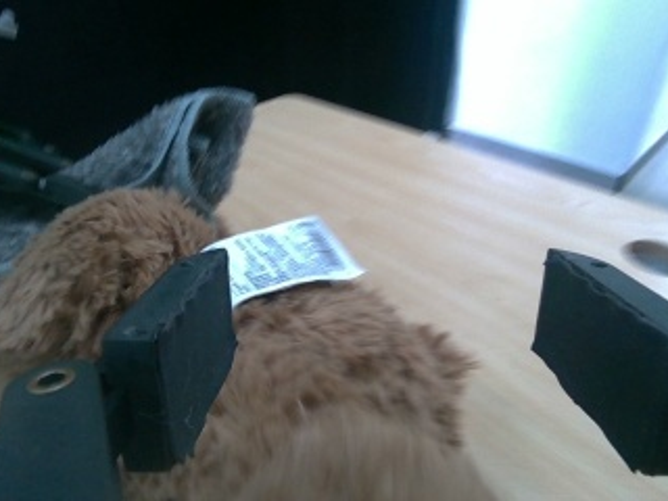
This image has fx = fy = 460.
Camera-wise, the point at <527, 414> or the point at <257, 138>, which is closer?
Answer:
Weighing the point at <527, 414> against the point at <257, 138> for camera distance, the nearer is the point at <527, 414>.
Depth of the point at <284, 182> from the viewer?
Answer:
From the viewpoint of this photo, the point at <284, 182> is 49.2cm away.
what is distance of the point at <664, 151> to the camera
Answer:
The scene depth at the point at <664, 151> is 192.0cm.
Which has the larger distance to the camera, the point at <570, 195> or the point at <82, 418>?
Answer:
Of the point at <570, 195> and the point at <82, 418>, the camera is farther from the point at <570, 195>.
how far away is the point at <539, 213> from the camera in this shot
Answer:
Measured from the camera, the point at <539, 213> is 42.6cm away.
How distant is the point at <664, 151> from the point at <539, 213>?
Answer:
A straight line from the point at <539, 213> to the point at <664, 151> would be 198.4cm long.
